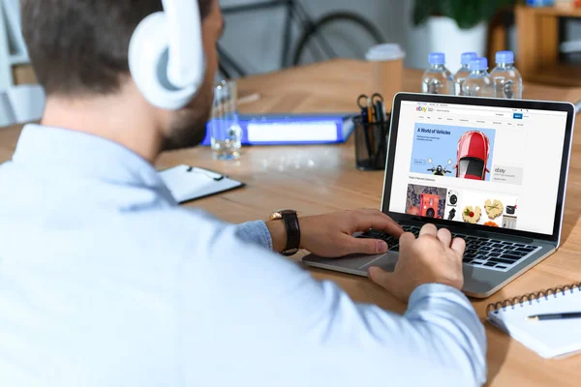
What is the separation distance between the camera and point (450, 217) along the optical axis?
129cm

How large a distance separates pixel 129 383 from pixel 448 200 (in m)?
0.73

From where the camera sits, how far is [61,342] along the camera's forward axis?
75 cm

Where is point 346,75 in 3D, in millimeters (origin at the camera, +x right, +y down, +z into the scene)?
(196, -415, 2617)

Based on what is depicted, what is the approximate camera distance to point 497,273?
113cm

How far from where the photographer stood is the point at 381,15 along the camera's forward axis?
16.7 ft

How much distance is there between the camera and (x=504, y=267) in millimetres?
1147

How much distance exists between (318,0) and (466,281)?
3941mm

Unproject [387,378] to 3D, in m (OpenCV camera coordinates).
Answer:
(0.10, 0.19, 0.77)

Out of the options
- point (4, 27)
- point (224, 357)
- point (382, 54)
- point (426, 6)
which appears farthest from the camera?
point (426, 6)

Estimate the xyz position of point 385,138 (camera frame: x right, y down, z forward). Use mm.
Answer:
(216, -124, 1679)

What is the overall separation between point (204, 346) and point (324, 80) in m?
1.94

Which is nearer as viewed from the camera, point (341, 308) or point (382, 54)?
point (341, 308)

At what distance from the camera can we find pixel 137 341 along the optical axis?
728 mm

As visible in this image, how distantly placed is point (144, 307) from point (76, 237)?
100 mm

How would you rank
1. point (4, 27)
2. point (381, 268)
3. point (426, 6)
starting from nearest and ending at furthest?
point (381, 268), point (4, 27), point (426, 6)

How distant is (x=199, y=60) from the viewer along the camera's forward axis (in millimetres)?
841

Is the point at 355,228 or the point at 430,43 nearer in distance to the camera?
the point at 355,228

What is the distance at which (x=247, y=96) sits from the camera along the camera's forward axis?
240 centimetres

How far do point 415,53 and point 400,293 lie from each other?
14.4 ft

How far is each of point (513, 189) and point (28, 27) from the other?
80 cm

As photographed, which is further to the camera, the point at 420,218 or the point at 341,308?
the point at 420,218

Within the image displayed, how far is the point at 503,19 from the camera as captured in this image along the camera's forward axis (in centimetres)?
466
